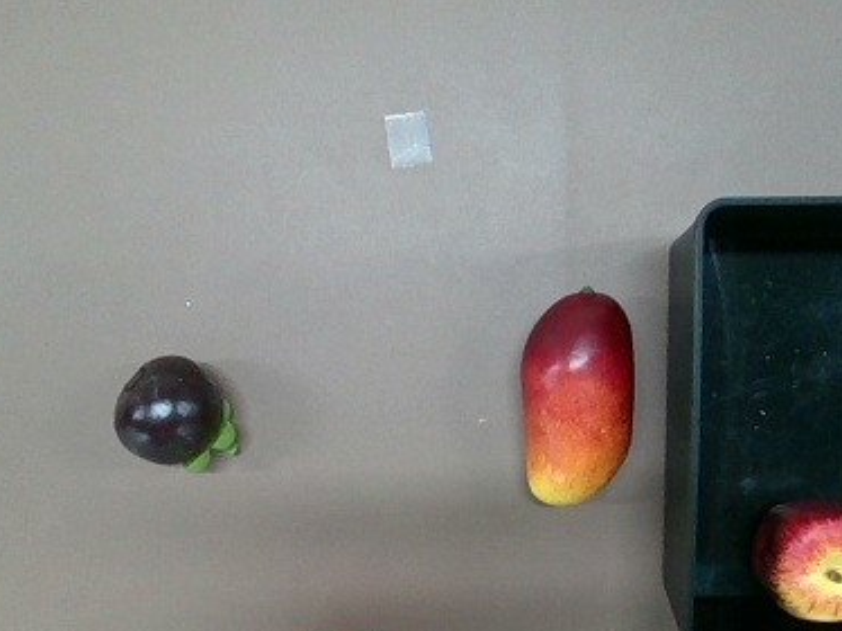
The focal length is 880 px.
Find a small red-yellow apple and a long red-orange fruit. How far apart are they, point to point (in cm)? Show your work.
Small red-yellow apple: at (820, 553), depth ≈ 47.4 cm
Long red-orange fruit: at (579, 368), depth ≈ 46.7 cm
Gap in the image plane ≈ 16.6 cm
Depth gap = 47.4 - 46.7 = 0.7 cm
Straight-line distance = √(gap in the image plane² + depth gap²) = √(16.6² + 0.7²) = 16.6 cm
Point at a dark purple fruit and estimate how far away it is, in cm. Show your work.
Pixel: (174, 413)
Edges: (132, 376), (210, 454)
Size in the image = √((210 - 132)² + (454 - 376)²) = 110 px
True size ≈ 6.1 cm
Distance = focal length · true size / size in the image = 880 · 6.1 / 110 = 48.8 cm
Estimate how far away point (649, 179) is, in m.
0.507
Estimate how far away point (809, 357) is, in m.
0.521
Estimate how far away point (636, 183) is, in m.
0.507
